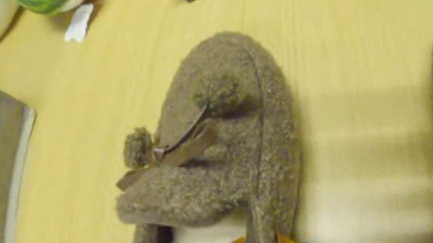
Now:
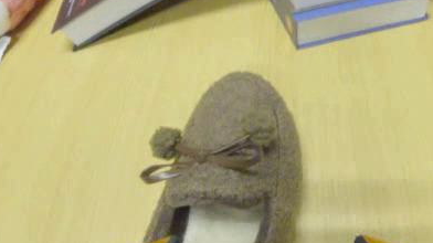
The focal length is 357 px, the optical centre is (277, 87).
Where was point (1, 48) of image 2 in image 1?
[83, 19]
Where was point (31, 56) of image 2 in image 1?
[129, 19]
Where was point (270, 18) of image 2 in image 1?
out of view
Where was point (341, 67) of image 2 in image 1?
out of view
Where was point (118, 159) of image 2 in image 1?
[327, 123]
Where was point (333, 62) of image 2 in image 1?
out of view
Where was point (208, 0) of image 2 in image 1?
out of view
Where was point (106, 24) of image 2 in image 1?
out of view
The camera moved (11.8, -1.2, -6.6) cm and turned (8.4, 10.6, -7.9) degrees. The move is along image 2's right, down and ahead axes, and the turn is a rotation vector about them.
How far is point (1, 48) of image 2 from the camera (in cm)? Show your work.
Same point in image 1: (83, 19)
Lens distortion: too large to triangulate
Depth ≈ 39.9 cm
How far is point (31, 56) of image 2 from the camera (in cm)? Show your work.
Same point in image 1: (129, 19)
Lens distortion: too large to triangulate
Depth ≈ 39.3 cm
